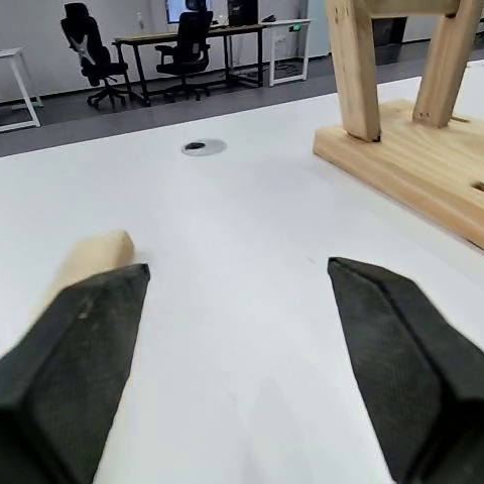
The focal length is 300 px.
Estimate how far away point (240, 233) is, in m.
0.25
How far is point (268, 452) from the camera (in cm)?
12.4
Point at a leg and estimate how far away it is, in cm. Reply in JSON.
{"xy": [350, 20], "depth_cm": 24.3}
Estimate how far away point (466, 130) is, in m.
0.32
